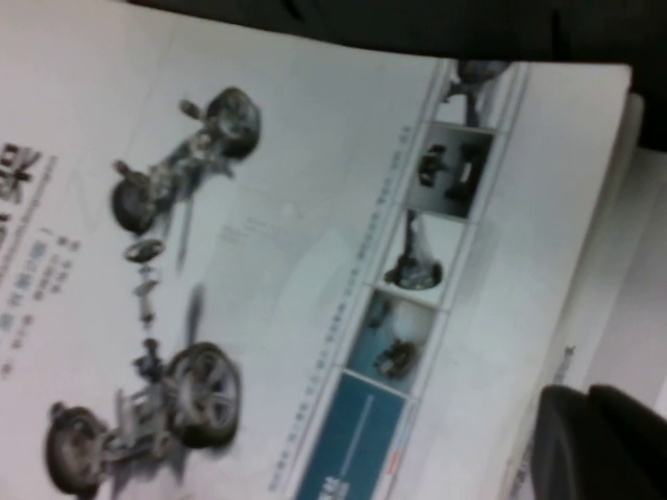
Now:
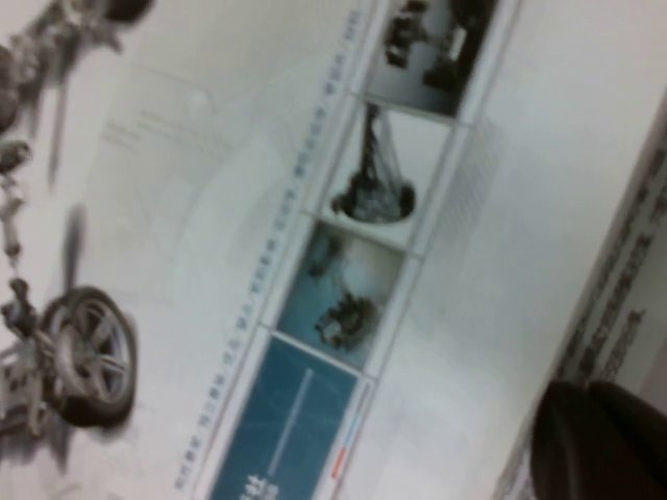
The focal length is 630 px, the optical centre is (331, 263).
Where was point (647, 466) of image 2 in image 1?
on the gripper
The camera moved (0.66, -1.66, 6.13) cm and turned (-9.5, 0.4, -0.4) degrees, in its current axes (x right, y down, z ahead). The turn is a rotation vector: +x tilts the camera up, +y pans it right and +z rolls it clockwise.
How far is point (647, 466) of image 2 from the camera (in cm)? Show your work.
In image 1: it moves with the camera, so can't triangulate
Depth by eye ≈ 8.9 cm
